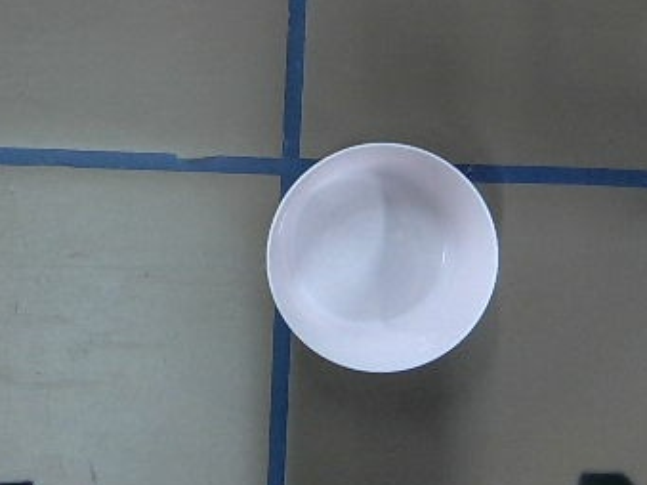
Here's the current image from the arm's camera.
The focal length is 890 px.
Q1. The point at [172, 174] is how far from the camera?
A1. 49 cm

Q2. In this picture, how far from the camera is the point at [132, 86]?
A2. 48 cm

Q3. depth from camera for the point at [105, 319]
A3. 49 cm

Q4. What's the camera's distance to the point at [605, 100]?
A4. 50 cm

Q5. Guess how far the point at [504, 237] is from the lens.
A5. 51 cm

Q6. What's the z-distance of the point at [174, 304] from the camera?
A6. 50 cm

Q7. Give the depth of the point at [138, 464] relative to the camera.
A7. 51 cm

